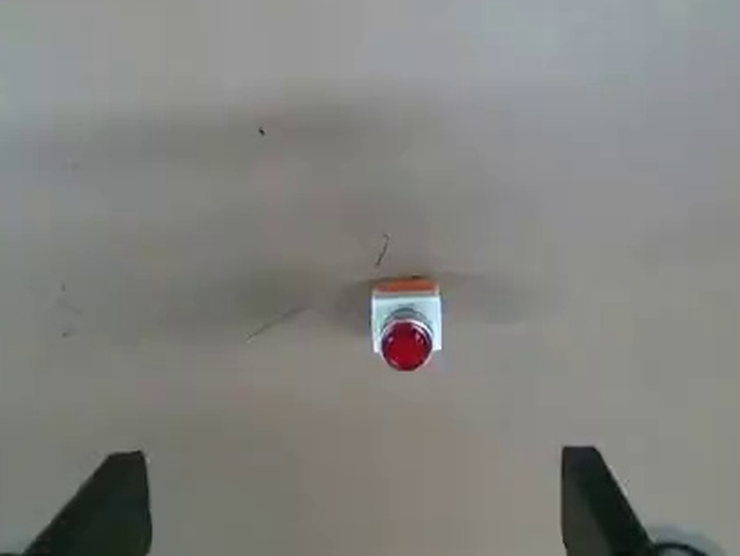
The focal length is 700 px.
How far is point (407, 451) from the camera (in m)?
0.436
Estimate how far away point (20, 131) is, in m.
0.404
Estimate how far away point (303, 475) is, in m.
0.441
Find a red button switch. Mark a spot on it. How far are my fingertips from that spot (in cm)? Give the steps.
Where the fingertips would meet: pixel (362, 453), depth ≈ 15.6 cm
Red button switch: pixel (407, 345), depth ≈ 34.0 cm
Ahead = object depth − fingertip depth = 34.0 − 15.6 = 18.4 cm
Right of the fingertips ≈ 1.2 cm
Down from the fingertips ≈ 1.2 cm
Total distance = √(ahead² + right² + down²) = √(18.4² + 1.2² + 1.2²) = 18.5 cm
